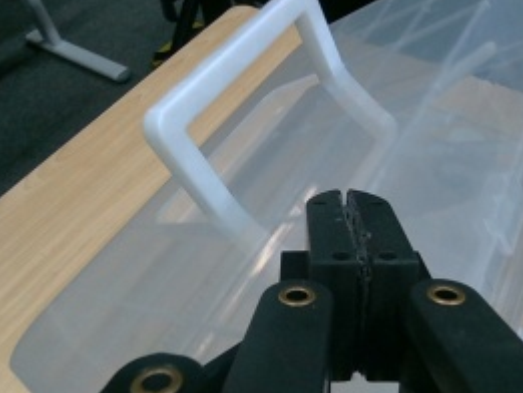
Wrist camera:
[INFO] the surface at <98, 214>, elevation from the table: 0 mm
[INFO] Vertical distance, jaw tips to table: 288 mm
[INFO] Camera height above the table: 376 mm
